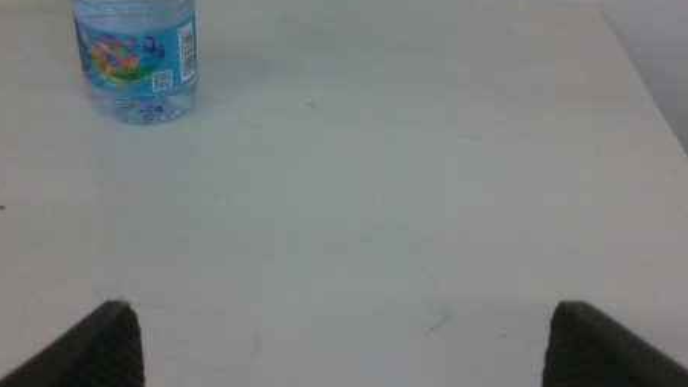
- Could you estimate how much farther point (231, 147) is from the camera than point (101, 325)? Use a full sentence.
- The camera's distance to point (231, 147) is greater than its distance to point (101, 325) by 29 centimeters.
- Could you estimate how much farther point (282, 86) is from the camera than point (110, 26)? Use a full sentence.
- The camera's distance to point (282, 86) is greater than its distance to point (110, 26) by 9 centimeters.
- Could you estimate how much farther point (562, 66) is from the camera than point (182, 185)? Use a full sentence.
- The camera's distance to point (562, 66) is greater than its distance to point (182, 185) by 15 centimeters.
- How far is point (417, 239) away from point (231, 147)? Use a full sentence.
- Between point (417, 239) and point (231, 147), the distance is 12 centimeters.
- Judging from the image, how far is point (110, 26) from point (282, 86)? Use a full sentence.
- The estimated distance from point (282, 86) to point (110, 26) is 12 centimeters.
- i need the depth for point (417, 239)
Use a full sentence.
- The picture puts point (417, 239) at a depth of 35 centimeters.
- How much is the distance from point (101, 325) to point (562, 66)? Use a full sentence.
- As the crow flies, point (101, 325) to point (562, 66) is 47 centimeters.
